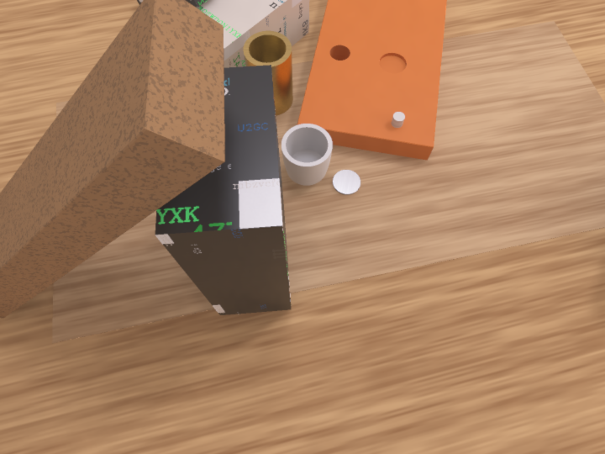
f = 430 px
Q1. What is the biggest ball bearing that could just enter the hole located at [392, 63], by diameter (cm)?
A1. 2

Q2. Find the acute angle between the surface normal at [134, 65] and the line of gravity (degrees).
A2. 44

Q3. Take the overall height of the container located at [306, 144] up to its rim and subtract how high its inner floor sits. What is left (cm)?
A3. 3

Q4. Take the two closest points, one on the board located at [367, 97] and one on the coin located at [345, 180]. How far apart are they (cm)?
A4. 2

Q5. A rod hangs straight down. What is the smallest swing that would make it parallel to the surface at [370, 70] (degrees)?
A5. 90

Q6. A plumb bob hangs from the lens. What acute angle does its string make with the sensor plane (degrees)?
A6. 66

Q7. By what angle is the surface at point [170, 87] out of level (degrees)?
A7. 46

